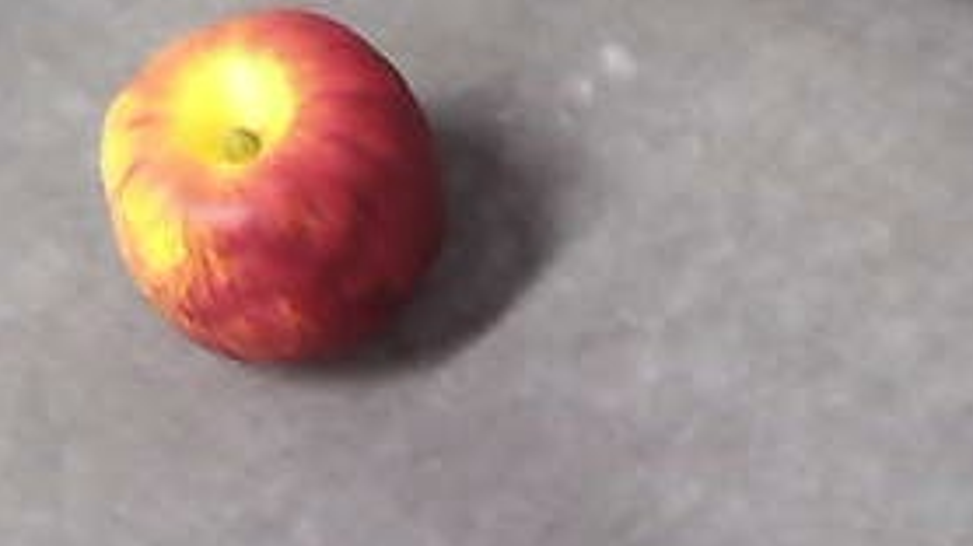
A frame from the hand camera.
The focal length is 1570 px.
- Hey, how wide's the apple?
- 2.7 in
